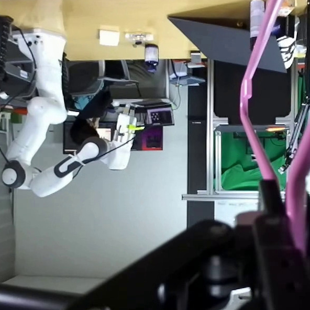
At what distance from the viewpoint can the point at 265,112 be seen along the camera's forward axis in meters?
2.477

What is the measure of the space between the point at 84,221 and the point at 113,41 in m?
3.017

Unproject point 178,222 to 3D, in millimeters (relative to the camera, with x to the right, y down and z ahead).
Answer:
(266, 747, 4218)

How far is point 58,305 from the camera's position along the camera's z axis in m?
0.202

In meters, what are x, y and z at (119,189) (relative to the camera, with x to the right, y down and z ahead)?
(-0.390, 0.393, 4.412)

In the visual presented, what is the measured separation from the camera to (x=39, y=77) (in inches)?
73.35

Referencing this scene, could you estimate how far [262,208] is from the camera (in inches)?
5.57

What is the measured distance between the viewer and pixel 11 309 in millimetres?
215

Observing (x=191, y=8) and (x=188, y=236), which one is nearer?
(x=188, y=236)

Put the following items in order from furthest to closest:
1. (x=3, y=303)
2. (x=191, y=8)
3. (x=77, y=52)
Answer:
(x=77, y=52) > (x=191, y=8) > (x=3, y=303)

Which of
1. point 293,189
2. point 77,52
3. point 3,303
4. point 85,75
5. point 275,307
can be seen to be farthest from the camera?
point 85,75

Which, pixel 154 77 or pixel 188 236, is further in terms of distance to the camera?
pixel 154 77

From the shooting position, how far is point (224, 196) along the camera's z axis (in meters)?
3.542

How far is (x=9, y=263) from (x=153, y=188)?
196.5 centimetres

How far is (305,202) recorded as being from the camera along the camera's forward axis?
0.451 ft

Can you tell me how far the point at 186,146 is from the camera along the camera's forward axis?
4207 mm

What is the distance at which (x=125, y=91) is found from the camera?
411.4 centimetres

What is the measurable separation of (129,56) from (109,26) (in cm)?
40.3

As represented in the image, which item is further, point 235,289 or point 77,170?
point 77,170

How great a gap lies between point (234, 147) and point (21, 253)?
2866 millimetres

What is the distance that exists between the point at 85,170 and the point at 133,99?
41.52 inches

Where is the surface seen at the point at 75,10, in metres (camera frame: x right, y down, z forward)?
(-0.304, -0.568, 1.587)

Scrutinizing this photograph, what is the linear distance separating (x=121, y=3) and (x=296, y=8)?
660 millimetres
